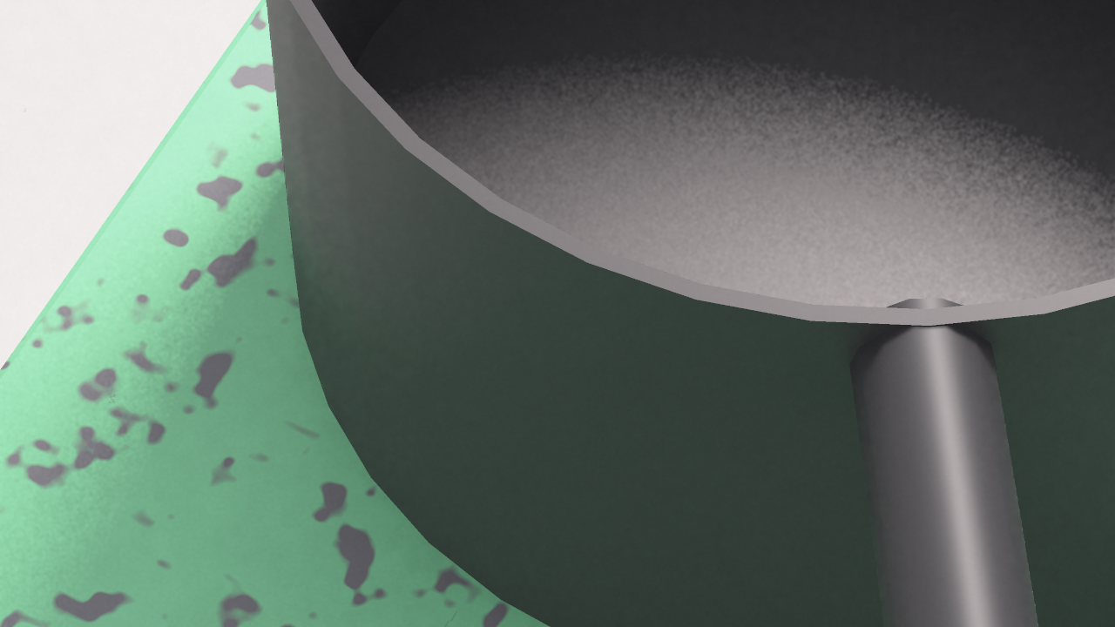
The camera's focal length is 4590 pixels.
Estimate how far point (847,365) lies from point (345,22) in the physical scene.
0.177 m

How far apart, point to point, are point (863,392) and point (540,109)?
0.177 m

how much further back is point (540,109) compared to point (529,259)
0.148 m

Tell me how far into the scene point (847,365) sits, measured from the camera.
0.689 m

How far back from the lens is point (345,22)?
0.833 m

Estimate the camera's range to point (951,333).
0.679 m

